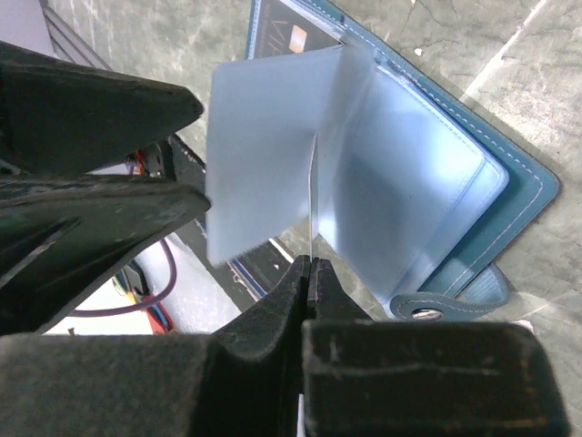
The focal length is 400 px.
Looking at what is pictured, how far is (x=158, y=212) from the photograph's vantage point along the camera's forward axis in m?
0.121

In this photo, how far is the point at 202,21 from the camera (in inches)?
9.76

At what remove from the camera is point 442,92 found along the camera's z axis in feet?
0.428

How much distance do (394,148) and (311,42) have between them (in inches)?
2.37

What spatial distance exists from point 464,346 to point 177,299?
1.870 ft

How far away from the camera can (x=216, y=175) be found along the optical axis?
146 mm

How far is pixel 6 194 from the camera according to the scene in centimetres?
10.4

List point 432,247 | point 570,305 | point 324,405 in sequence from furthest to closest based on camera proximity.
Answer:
point 432,247
point 570,305
point 324,405

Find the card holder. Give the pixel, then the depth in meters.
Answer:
[519, 195], 0.119 meters

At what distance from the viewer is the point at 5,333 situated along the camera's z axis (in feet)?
0.437

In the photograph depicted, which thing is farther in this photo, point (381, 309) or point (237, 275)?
point (237, 275)

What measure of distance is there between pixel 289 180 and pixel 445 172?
6.8 cm

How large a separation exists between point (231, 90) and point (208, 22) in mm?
139

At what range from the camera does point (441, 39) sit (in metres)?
0.126

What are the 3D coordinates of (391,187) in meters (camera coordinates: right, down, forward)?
(0.040, -0.012, 0.154)

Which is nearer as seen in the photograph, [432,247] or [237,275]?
[432,247]

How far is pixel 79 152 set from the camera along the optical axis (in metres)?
0.159

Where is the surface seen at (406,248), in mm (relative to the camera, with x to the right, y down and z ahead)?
(48, 12, 159)
